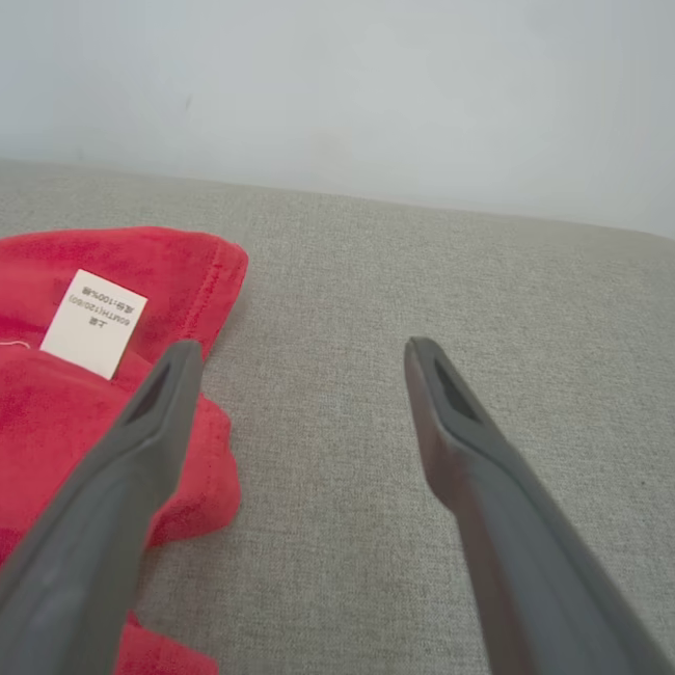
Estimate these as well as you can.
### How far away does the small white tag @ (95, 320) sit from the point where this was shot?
182 millimeters

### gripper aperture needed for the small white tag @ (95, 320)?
26 millimeters

